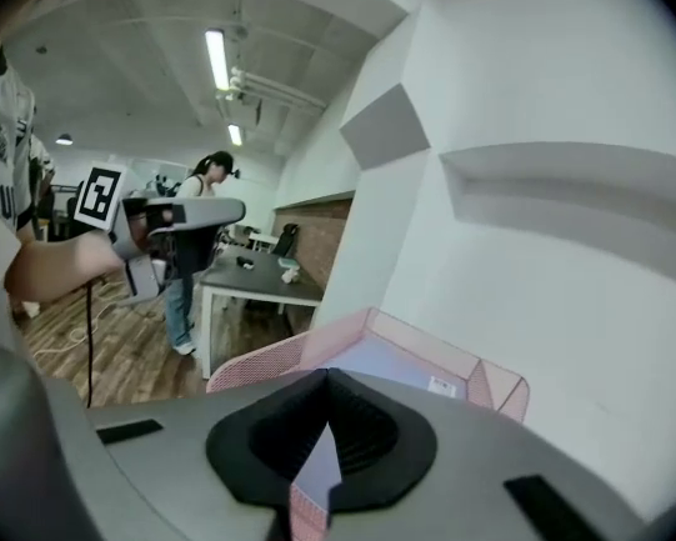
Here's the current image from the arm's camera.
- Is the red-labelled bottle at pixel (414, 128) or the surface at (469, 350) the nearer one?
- Red-labelled bottle not visible.
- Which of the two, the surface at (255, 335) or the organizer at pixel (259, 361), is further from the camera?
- The surface at (255, 335).
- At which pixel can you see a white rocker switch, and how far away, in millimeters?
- No white rocker switch in view.
